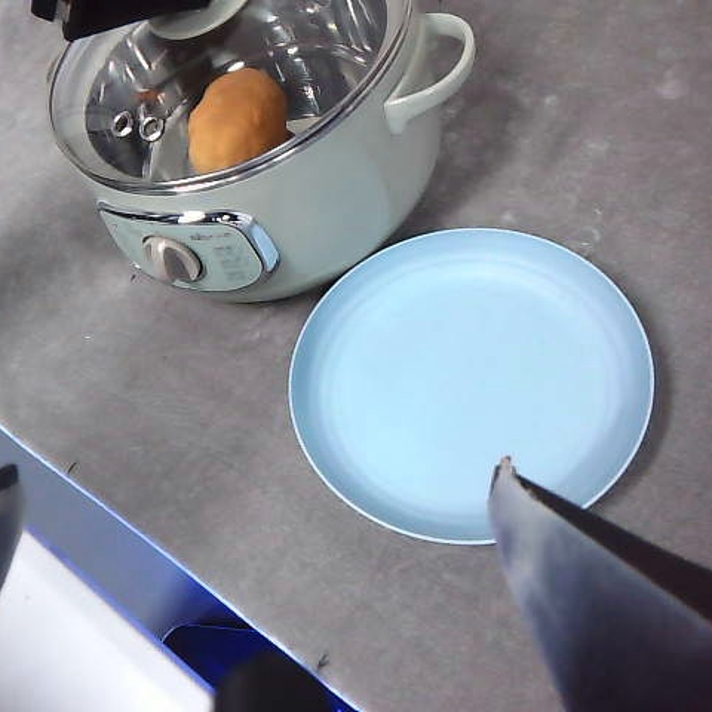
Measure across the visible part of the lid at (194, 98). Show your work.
Real size ≈ 21.5 cm
Edge pixels: (57, 135), (398, 45)
Size in pixels = √((398 − 57)² + (135 − 45)²) = 353 px
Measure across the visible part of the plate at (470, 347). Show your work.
Real size ≈ 19.8 cm
Edge pixels: (303, 447), (638, 318)
Size in pixels = √((638 − 303)² + (447 − 318)²) = 359 px
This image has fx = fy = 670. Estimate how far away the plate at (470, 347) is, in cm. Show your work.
Depth = focal length × real size ÷ size in pixels = 670 × 19.8 ÷ 359 = 37.0 cm
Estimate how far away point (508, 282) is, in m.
0.420
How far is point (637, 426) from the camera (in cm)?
34.6
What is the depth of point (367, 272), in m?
0.439
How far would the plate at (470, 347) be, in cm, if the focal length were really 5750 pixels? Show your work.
Depth = focal length × real size ÷ size in pixels = 5750 × 19.8 ÷ 359 = 317.1 cm
